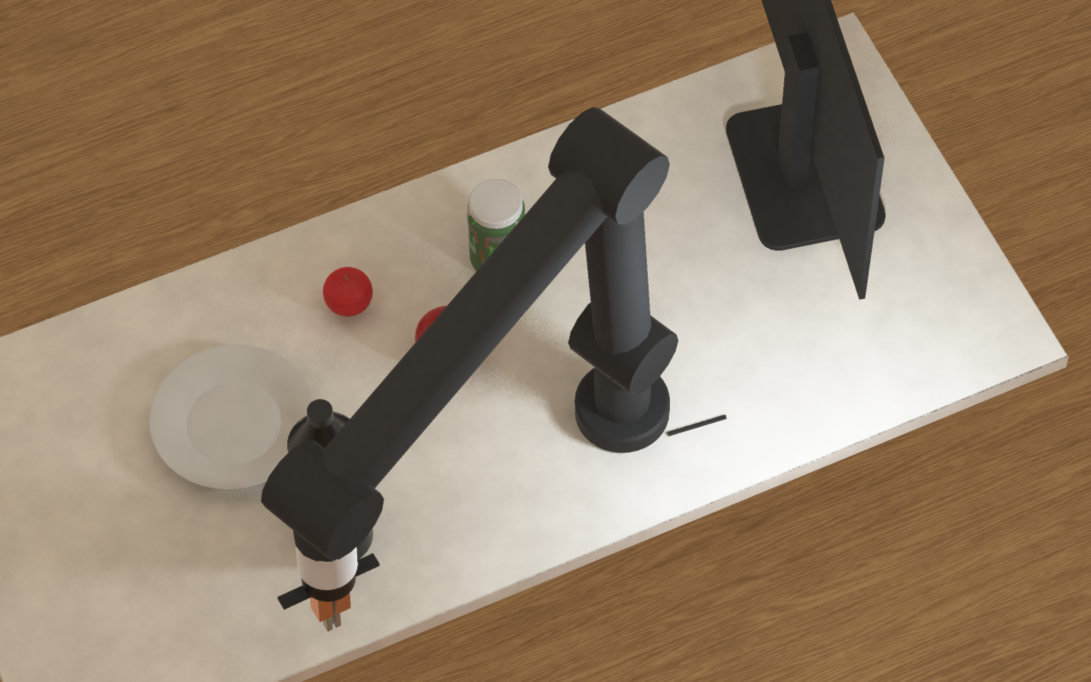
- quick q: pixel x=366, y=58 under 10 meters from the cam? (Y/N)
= Y.
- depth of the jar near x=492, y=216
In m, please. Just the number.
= 4.10
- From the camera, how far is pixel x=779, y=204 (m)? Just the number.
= 4.26
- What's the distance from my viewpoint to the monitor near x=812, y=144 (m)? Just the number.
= 4.18
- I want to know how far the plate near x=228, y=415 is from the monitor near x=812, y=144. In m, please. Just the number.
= 0.82
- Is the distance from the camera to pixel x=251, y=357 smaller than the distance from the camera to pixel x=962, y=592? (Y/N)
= Y.
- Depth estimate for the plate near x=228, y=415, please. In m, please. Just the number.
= 4.11
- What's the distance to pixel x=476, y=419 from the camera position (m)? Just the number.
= 4.11
